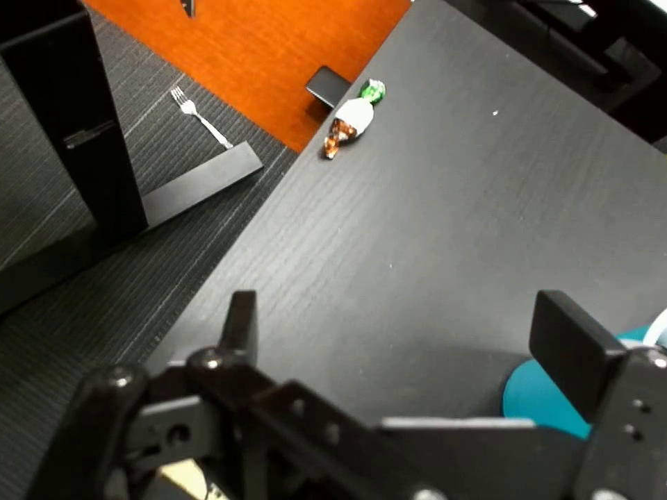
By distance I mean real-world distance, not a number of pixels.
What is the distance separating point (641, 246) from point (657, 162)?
7.3 cm

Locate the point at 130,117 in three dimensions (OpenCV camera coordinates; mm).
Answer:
(-444, -290, 1086)

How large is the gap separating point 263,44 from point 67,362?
2.740ft

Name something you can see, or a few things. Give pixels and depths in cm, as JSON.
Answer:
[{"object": "sweet", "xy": [354, 117], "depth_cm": 32.8}]

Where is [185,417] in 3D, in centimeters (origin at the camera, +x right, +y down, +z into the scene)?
(-3.3, 3.7, 11.1)

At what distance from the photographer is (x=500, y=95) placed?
0.379m

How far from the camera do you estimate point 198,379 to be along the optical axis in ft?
0.350

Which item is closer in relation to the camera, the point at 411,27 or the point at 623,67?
the point at 411,27

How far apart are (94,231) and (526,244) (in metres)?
0.835

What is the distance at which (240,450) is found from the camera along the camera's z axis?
0.097m

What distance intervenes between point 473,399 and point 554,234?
13.0 cm

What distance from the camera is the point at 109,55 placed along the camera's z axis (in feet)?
3.645

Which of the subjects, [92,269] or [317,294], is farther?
[92,269]

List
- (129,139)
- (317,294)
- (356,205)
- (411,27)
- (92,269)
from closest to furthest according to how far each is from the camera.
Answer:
(317,294) < (356,205) < (411,27) < (92,269) < (129,139)

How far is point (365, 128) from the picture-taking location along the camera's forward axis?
34.2 centimetres

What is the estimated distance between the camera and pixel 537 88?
1.279 feet

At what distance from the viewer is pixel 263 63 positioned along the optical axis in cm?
120.7

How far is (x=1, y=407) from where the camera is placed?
0.878 meters
